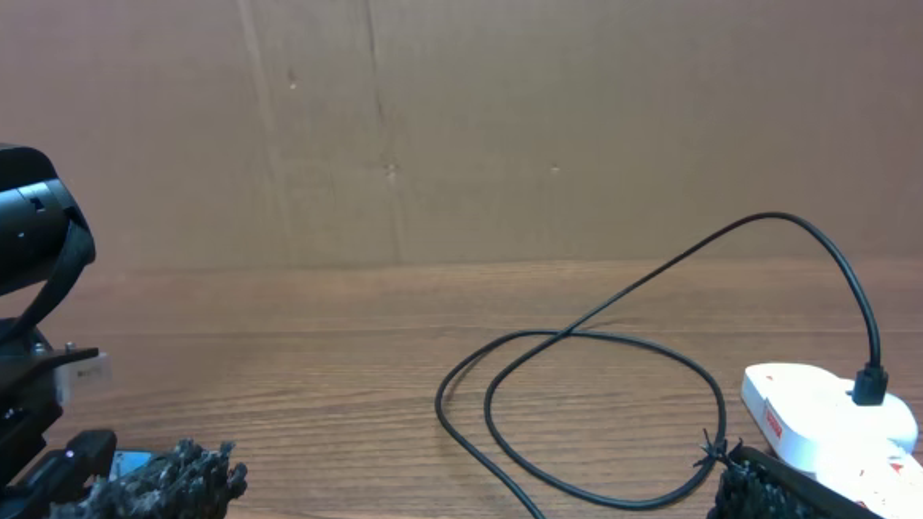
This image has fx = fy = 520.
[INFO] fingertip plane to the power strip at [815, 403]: 7.3 in.
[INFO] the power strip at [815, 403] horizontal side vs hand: Right.
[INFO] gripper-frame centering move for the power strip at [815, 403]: Right by 8.2 in, down by 5.0 in.
